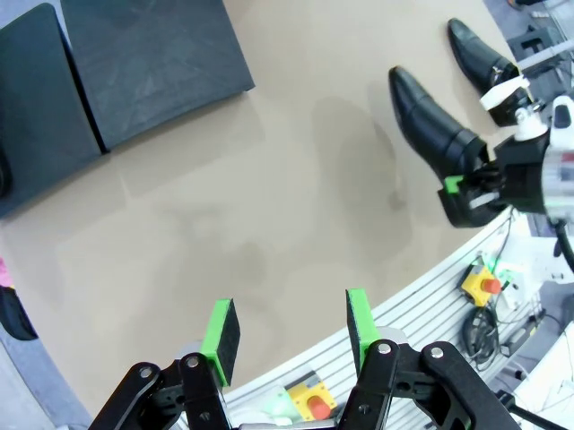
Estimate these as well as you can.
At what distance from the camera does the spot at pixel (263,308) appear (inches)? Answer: 18.6 inches
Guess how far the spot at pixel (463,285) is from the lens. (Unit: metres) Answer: 0.713 metres
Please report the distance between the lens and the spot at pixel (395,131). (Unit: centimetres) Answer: 53.6 centimetres
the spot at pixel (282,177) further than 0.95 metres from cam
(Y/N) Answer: N
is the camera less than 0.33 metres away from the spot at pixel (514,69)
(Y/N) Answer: N
